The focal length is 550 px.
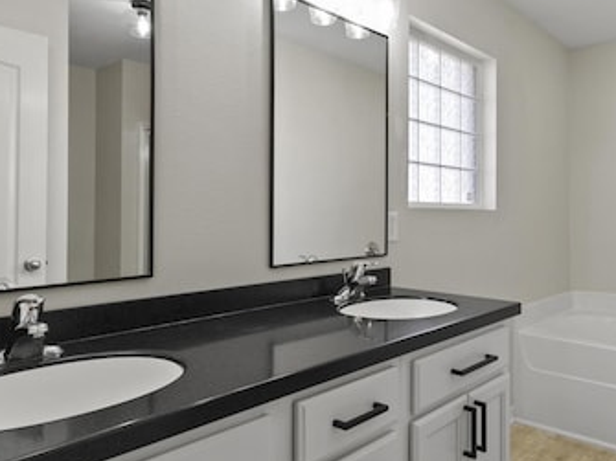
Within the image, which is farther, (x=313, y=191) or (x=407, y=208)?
(x=407, y=208)

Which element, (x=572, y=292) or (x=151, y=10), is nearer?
(x=151, y=10)

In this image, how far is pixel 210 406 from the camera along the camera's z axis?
935 mm

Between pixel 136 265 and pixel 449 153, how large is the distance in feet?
5.91

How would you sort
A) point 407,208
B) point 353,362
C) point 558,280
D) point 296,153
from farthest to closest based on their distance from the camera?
1. point 558,280
2. point 407,208
3. point 296,153
4. point 353,362

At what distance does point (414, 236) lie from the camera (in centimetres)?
235

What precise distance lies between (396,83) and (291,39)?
601mm

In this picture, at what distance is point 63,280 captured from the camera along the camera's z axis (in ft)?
4.38

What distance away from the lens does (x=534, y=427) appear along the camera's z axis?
2.98 metres

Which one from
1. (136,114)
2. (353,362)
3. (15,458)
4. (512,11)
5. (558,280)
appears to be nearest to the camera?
(15,458)

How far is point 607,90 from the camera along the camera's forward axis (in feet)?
11.6

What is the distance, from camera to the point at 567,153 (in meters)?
3.72

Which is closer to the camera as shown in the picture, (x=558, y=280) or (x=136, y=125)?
(x=136, y=125)

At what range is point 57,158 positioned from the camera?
132 centimetres

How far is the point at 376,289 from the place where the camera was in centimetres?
211

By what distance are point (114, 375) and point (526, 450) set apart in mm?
2252

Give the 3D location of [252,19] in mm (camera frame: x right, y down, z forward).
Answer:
(-167, -662, 1702)

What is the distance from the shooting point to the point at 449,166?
2.74 meters

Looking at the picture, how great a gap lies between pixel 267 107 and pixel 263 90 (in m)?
0.05

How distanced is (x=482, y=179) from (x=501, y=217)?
0.24 meters

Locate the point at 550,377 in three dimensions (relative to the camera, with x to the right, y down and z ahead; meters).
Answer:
(1.32, 0.79, 2.91)

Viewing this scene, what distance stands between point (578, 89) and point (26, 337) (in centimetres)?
374

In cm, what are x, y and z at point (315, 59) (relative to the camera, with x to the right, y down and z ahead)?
(3, -60, 188)
